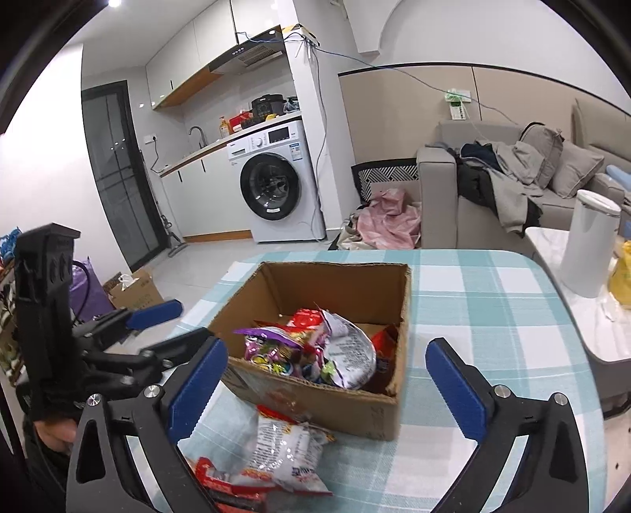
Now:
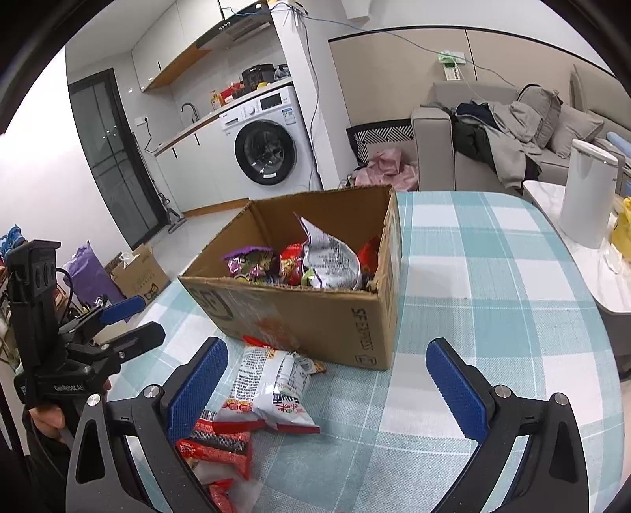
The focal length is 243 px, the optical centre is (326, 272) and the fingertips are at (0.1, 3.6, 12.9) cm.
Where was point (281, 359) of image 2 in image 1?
[298, 435]
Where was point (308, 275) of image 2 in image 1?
[329, 369]
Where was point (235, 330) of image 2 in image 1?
[247, 396]
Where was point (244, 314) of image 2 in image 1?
[260, 389]
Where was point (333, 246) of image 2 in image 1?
[350, 334]
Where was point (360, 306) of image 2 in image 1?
[379, 406]
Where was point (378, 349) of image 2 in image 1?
[388, 429]
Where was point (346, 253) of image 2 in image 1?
[362, 338]
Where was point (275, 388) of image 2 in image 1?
[294, 463]
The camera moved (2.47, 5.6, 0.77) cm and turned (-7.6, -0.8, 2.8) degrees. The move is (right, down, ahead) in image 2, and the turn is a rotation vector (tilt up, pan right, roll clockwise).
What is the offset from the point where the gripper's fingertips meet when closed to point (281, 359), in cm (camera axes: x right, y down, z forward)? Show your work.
Match in image 1: (298, 435)
Lens distortion: too large to triangulate
Depth ~ 21.7 cm
Right of the camera ~ -4.3 cm
Down from the camera ~ 8.3 cm
Offset = (right, down, depth) - fingertips = (-4.3, 8.3, 21.7) - (0.1, 3.6, 12.9) = (-4.4, 4.7, 8.8) cm
Would the fingertips close on that exact spot? no
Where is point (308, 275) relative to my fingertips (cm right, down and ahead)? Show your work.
Match in image 1: (329, 369)
Lens distortion: too large to triangulate
Depth ~ 21.1 cm
Right of the camera = (x - centre x) * depth / focal length = (308 - 326) * 21.1 / 243 = -1.6 cm
Down from the camera = (y - centre y) * depth / focal length = (275 - 272) * 21.1 / 243 = 0.3 cm
Offset = (right, down, depth) - fingertips = (-1.6, 0.3, 21.1) - (0.1, 3.6, 12.9) = (-1.7, -3.3, 8.2) cm
Would the fingertips close on that exact spot? no
